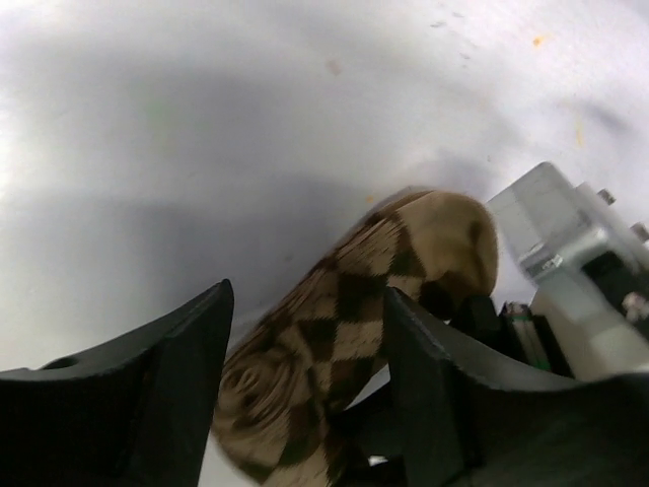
Measured from the camera, pixel [113, 271] is 13.4 cm away.
Measured from the camera, pixel [570, 64] is 19.7 cm away.
Measured from the camera, pixel [193, 435] is 10.8 cm away.
Measured from the camera, pixel [469, 462] is 6.8 cm away.
Measured from the camera, pixel [531, 119] is 20.0 cm away.
Measured from the camera, pixel [626, 142] is 24.8 cm away.
The distance between the lens and pixel [59, 35] is 10.4 cm.
The actual distance between pixel [59, 35] and pixel [469, 462] is close to 13.8 cm.
